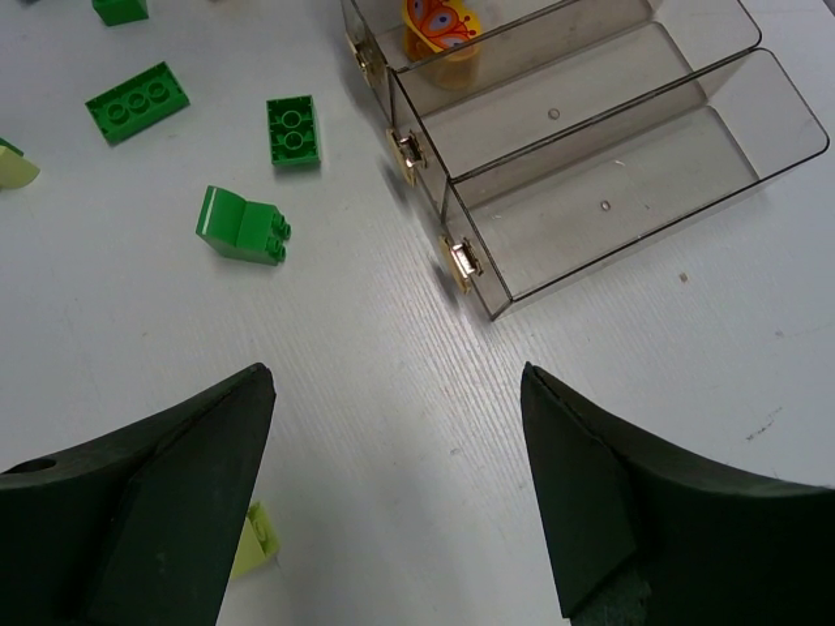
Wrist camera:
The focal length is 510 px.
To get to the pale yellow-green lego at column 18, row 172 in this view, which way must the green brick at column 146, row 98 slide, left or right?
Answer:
left
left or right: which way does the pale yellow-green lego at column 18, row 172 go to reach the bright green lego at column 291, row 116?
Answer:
right
